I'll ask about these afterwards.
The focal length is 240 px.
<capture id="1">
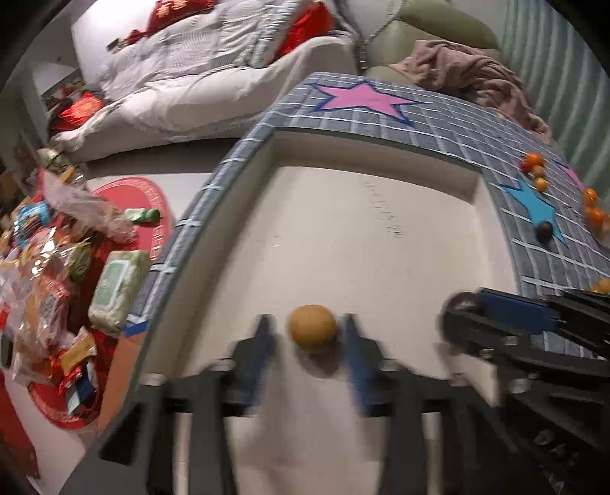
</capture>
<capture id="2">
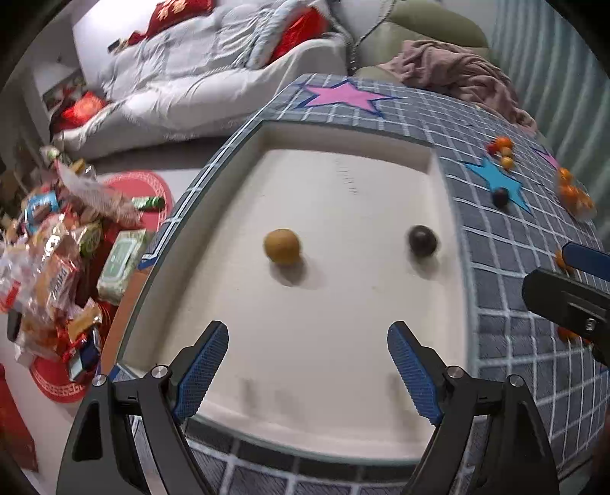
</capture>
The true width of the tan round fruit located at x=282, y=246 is 26 mm.
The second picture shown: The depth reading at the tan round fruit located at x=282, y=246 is 156 mm.
